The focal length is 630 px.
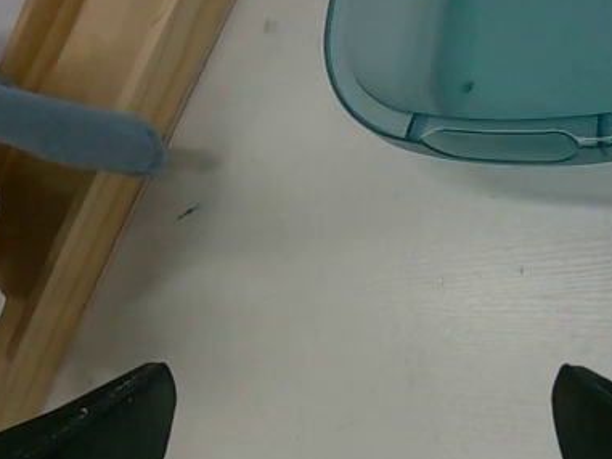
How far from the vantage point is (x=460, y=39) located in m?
0.433

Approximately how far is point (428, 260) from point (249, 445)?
0.197m

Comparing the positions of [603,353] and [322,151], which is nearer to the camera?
[603,353]

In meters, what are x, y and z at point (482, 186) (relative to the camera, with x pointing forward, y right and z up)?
(0.400, 0.113, 0.027)

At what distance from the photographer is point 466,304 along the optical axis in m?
0.389

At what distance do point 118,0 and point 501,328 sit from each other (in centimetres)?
52.8

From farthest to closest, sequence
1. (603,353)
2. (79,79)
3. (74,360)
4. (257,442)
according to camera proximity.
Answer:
(79,79), (74,360), (257,442), (603,353)

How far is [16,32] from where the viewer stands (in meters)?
0.707

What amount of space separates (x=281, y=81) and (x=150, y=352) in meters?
0.257

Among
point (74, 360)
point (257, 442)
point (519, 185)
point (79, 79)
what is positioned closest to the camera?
point (519, 185)

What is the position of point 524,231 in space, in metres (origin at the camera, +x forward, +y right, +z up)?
(0.377, 0.133, -0.001)

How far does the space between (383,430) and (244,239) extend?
193 millimetres

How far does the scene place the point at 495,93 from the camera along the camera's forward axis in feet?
1.339

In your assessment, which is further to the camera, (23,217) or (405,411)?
(23,217)

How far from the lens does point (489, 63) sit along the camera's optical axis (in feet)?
1.366

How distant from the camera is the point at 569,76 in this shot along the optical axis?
0.381 m

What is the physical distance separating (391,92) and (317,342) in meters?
0.181

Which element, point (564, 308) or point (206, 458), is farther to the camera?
point (206, 458)

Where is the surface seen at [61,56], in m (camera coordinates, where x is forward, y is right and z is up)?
(0.727, -0.262, 0.185)

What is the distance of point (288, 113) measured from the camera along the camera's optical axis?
0.515 meters

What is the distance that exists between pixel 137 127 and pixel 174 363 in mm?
195

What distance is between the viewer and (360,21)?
398mm

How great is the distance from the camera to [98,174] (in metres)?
0.568
